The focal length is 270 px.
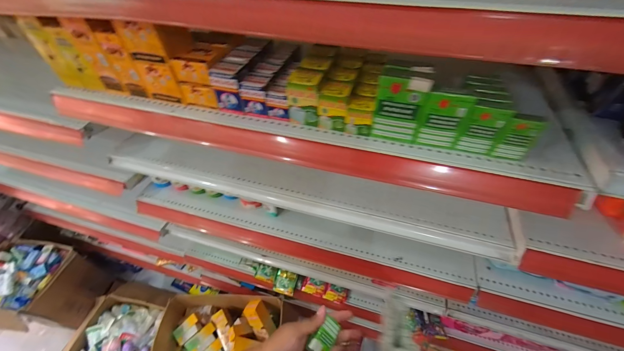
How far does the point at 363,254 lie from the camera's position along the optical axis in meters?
0.619

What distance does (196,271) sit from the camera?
48.94 inches

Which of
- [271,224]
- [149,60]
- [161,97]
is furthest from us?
[271,224]

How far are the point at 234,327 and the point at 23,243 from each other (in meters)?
1.125

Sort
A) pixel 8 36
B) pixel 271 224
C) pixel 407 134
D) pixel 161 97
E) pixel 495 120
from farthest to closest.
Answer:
pixel 8 36
pixel 271 224
pixel 161 97
pixel 407 134
pixel 495 120

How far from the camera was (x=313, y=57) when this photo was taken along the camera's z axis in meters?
0.416

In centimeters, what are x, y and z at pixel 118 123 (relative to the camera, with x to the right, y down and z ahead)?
(-40.5, -11.0, 55.4)

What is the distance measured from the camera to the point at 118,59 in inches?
17.15

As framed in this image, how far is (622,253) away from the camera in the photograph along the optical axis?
0.407 metres

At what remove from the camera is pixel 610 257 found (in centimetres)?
41.2

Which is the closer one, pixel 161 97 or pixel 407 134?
pixel 407 134

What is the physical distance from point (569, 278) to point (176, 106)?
810mm

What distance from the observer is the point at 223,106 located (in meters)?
0.436

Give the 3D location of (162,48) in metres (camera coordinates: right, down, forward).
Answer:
(-0.219, -0.186, 0.389)

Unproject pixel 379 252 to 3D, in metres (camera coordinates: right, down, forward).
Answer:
(0.160, 0.181, 0.626)

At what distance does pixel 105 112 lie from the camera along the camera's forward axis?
52.0cm

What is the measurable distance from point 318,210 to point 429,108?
0.365 meters

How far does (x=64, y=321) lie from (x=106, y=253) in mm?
325

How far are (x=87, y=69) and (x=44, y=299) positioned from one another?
116.6 centimetres

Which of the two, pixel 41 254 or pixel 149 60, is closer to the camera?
pixel 149 60

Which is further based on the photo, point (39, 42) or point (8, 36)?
point (8, 36)

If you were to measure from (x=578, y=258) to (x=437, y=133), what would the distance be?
0.328m

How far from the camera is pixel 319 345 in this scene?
416 mm
